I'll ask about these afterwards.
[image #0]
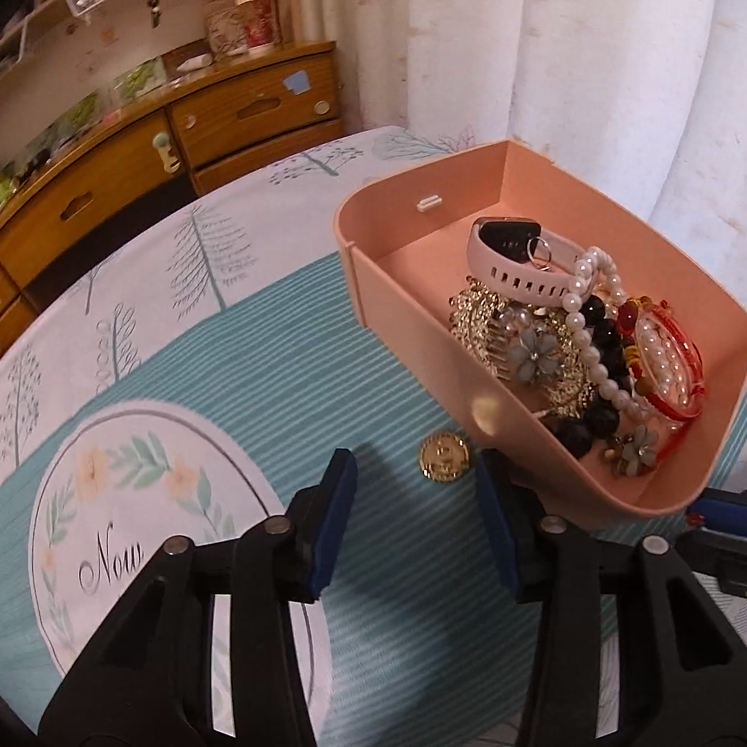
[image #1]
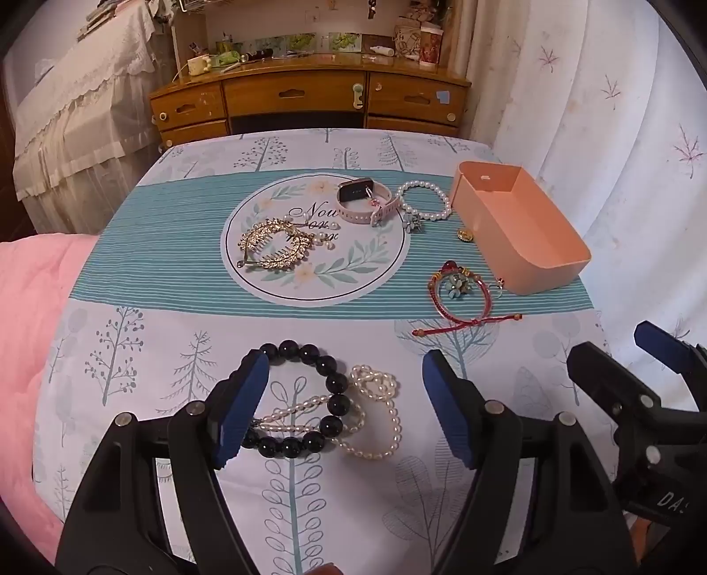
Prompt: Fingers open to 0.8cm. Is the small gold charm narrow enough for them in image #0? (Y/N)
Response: N

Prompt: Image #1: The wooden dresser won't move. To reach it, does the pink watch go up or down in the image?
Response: up

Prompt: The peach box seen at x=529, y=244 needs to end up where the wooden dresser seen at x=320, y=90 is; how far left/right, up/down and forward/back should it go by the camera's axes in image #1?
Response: left 31.6cm, then up 57.7cm, then forward 45.7cm

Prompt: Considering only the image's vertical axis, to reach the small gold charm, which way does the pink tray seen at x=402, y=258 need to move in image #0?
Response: down

